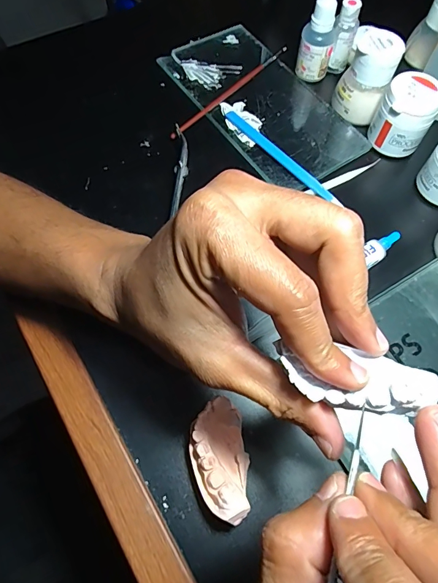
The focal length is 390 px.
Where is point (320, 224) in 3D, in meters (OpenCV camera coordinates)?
(0.037, -0.025, 0.141)

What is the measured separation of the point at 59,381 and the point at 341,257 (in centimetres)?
19.3

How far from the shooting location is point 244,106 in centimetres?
34.8

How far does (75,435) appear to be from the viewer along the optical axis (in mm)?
240

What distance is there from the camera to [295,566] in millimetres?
122

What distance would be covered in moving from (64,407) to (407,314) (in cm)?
23.2

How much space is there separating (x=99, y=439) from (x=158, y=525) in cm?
5.8

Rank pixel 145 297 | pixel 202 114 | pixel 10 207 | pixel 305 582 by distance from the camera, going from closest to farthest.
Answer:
pixel 305 582 < pixel 145 297 < pixel 10 207 < pixel 202 114

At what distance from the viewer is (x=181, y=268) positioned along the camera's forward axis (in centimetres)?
15.0

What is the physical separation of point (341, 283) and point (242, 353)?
4.9 cm

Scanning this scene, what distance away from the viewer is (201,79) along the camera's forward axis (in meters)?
0.362

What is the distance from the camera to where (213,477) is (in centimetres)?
21.5

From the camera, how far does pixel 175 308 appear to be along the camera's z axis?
16.1cm

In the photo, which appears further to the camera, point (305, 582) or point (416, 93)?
point (416, 93)

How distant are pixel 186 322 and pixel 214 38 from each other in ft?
1.145

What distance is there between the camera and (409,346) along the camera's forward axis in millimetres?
260

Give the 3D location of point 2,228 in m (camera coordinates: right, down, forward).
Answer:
(-0.116, -0.034, 0.216)

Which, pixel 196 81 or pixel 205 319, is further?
pixel 196 81

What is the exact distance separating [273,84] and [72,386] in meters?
0.313

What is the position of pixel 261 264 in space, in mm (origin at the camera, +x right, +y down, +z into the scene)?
(15, -10, 136)

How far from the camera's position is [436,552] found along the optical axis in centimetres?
10.7

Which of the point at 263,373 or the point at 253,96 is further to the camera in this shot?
the point at 253,96

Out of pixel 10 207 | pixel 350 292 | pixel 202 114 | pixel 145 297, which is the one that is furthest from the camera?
pixel 202 114
